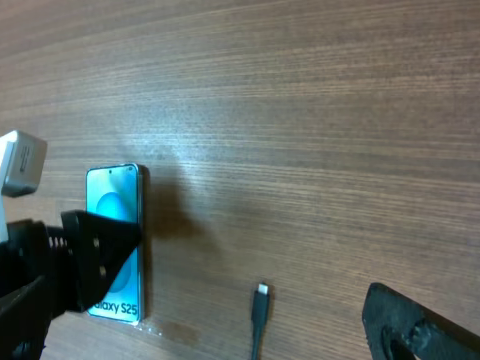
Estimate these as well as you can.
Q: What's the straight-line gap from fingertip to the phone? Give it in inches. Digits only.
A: 9.4
